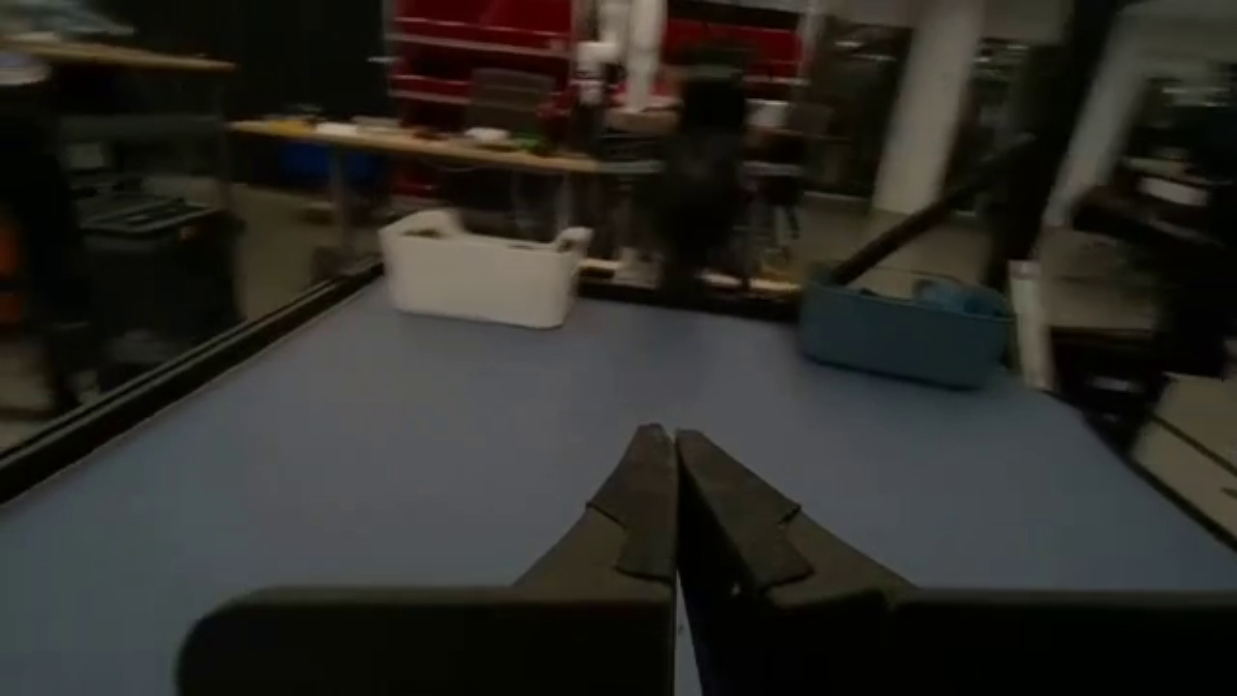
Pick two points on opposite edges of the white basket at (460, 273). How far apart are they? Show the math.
Physical size ~ 19.1 cm
Edge pixels: (384, 256), (574, 279)
Size in the image = sqrt((574 - 384)**2 + (279 - 256)**2) = 191 px
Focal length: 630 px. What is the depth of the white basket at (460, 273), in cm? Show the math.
Depth = focal length * physical size / size in the image = 630 * 19.1 / 191 = 63.0 cm
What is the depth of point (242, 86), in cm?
355.7
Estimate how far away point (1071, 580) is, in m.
0.356
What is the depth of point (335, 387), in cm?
48.8
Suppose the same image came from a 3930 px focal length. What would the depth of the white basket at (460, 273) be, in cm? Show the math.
Depth = focal length * physical size / size in the image = 3930 * 19.1 / 191 = 393.0 cm
